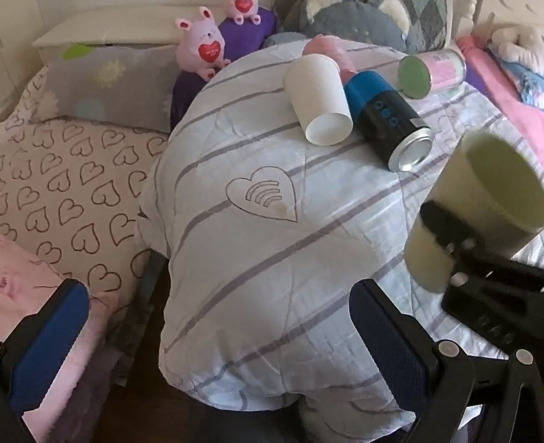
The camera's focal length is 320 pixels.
Q: Camera distance of the point at (369, 81)? A rough figure will do.
A: approximately 32 cm
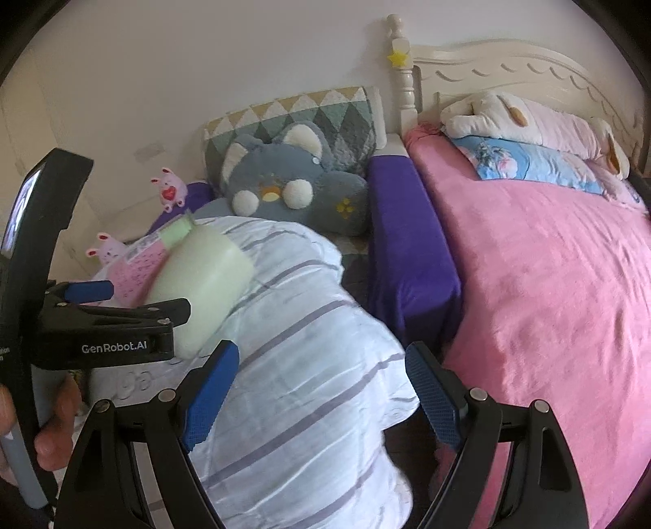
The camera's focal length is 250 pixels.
Q: Camera distance of the point at (357, 95)? A rough figure will do.
A: approximately 69 cm
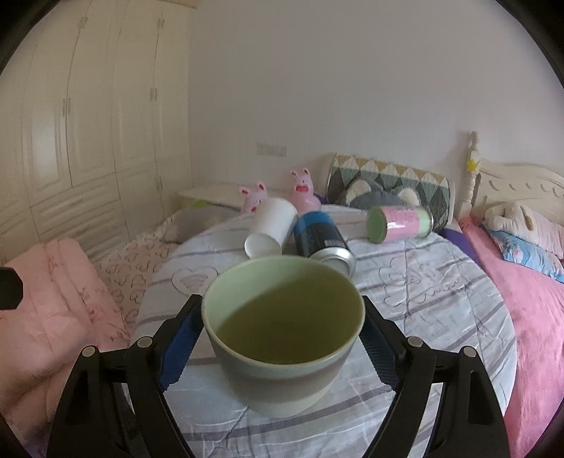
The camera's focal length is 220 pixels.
Q: Camera distance of the point at (99, 245)? A rough figure will do.
A: approximately 130 cm
